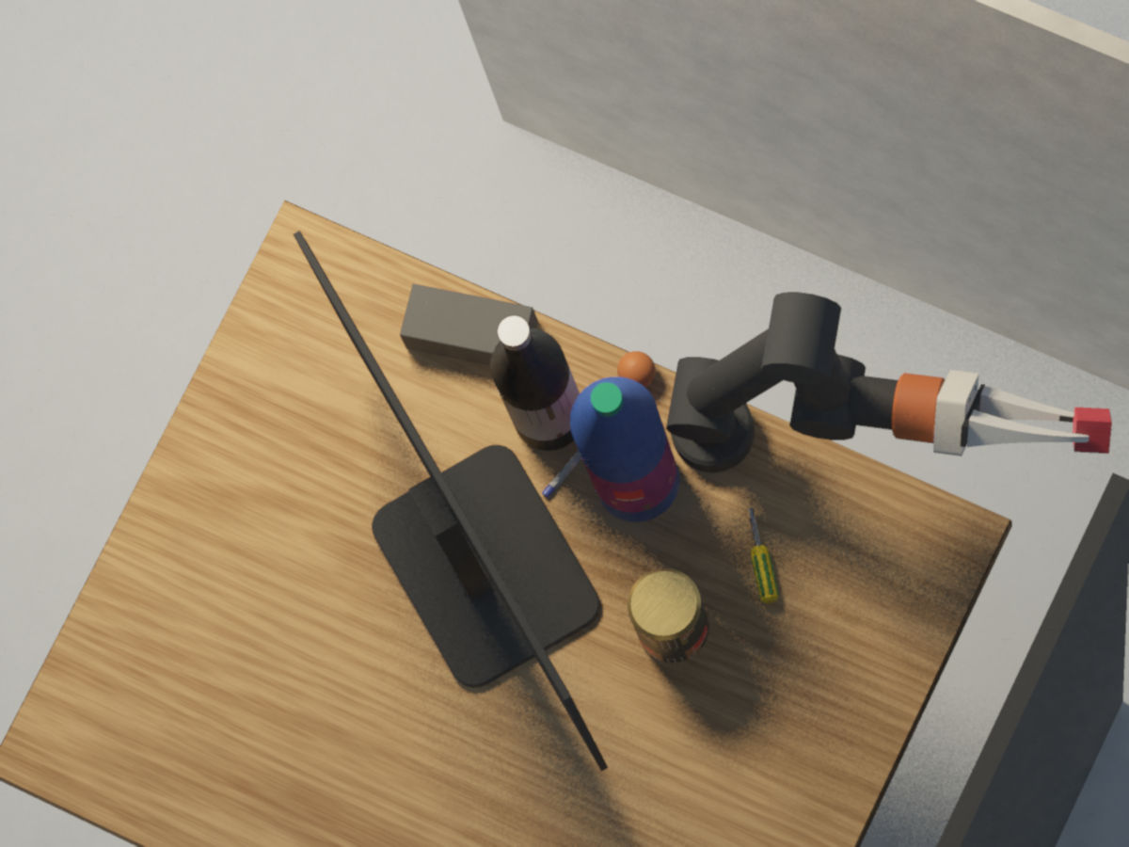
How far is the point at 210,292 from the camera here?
537.8 cm

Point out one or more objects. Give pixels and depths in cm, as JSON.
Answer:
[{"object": "box", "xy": [457, 323], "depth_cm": 456.8}, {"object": "ball", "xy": [637, 367], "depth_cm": 454.5}]

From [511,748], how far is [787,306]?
0.621 meters

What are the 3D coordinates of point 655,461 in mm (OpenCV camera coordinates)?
(90, 38, 4377)

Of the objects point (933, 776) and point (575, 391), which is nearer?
point (575, 391)

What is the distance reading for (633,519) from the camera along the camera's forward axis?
4529mm

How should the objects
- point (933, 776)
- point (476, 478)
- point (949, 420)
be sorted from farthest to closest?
point (933, 776)
point (476, 478)
point (949, 420)

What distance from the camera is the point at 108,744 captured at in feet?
14.893

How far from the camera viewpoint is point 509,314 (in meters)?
4.564

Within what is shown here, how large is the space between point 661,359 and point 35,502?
2.553ft

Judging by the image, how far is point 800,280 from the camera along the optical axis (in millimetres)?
5297

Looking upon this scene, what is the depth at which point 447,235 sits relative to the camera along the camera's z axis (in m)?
5.363

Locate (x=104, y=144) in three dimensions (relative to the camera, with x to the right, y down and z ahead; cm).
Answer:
(-56.9, -34.5, 544.7)

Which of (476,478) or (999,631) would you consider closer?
(476,478)

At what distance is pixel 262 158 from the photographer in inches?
213.30

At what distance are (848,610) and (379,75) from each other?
1.239m

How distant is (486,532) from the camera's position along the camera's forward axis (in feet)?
14.913

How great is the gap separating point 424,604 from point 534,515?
0.146 m
